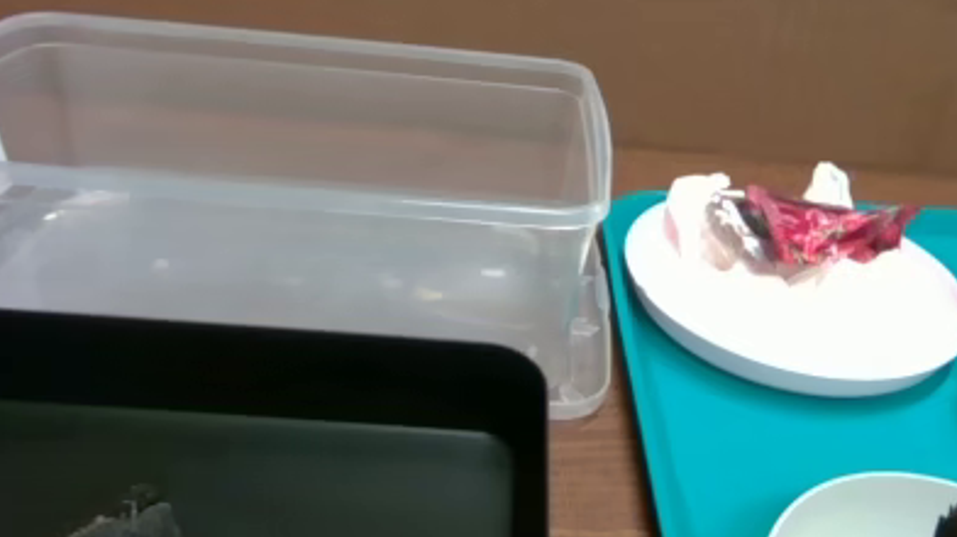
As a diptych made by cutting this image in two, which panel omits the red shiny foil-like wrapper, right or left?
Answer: left
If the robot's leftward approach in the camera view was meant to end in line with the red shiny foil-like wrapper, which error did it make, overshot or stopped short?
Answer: overshot
